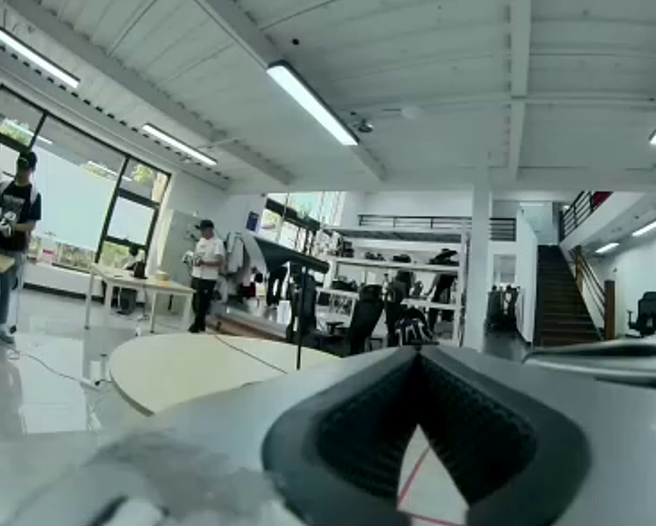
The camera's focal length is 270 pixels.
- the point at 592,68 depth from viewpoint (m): 0.9
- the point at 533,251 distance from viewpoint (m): 3.5
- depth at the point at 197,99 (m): 2.5
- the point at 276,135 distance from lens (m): 2.9
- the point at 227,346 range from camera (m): 1.2
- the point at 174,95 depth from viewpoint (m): 2.5
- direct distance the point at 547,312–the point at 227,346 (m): 4.8
